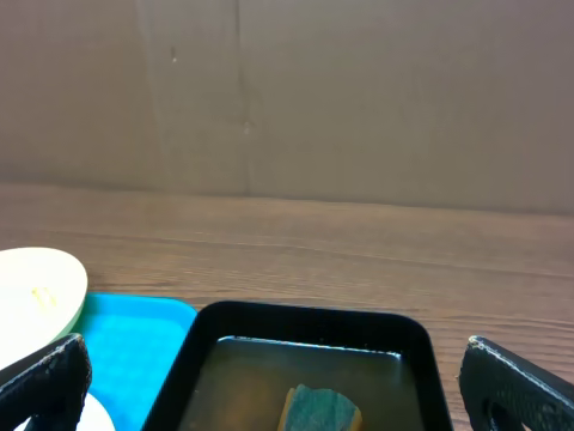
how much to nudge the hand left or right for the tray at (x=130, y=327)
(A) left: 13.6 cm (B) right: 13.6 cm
(A) left: 13.6 cm
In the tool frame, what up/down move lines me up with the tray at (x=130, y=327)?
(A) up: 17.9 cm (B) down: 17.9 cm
(B) down: 17.9 cm
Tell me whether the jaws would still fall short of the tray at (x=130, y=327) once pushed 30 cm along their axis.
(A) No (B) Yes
(A) No
